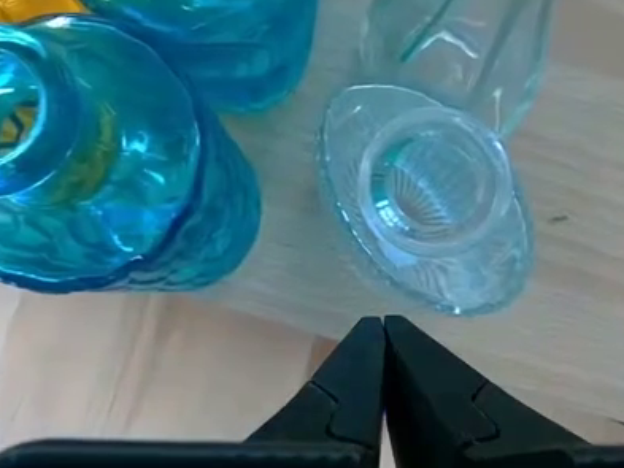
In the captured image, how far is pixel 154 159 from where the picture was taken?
107mm

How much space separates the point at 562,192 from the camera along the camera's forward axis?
19.0cm

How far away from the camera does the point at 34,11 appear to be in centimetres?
13.9

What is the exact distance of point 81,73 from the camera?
0.101 metres

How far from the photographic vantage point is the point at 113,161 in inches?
4.05

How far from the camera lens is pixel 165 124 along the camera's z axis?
0.356 ft

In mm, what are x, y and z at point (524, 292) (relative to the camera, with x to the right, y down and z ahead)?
(79, 22, 186)

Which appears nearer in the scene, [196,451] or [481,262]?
[196,451]

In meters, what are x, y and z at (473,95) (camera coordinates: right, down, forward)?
(0.062, -0.053, 0.196)

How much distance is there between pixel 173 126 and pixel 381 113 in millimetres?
48

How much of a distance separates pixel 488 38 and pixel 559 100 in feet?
0.120

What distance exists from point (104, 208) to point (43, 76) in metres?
0.026

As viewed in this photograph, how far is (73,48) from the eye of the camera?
105 millimetres

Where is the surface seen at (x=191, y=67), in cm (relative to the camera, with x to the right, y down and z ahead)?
(-3.1, -4.3, 13.6)

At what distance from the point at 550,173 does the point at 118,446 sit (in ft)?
0.625

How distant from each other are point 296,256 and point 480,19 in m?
0.117

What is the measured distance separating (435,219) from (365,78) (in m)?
0.102

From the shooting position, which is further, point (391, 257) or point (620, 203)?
point (620, 203)

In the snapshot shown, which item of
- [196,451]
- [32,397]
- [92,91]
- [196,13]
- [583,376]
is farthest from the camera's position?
[32,397]

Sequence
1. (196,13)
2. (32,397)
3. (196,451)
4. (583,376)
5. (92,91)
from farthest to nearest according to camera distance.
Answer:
(32,397)
(583,376)
(196,13)
(92,91)
(196,451)

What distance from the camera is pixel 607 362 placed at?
0.182 metres

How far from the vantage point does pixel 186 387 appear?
234mm

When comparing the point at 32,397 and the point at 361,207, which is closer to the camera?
the point at 361,207
